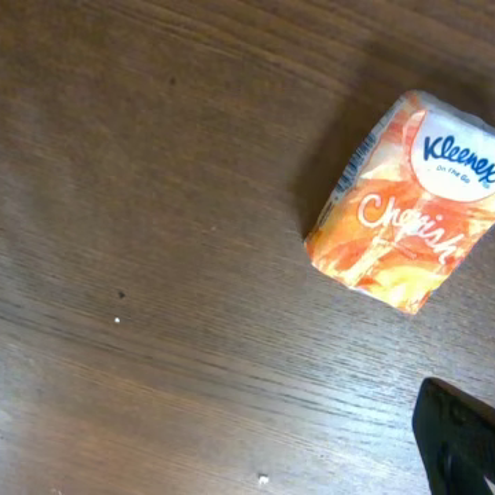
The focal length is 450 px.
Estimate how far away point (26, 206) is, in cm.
21.5
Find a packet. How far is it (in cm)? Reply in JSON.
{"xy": [439, 172], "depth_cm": 15.8}
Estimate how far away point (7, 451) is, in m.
0.29
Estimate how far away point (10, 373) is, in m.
0.26
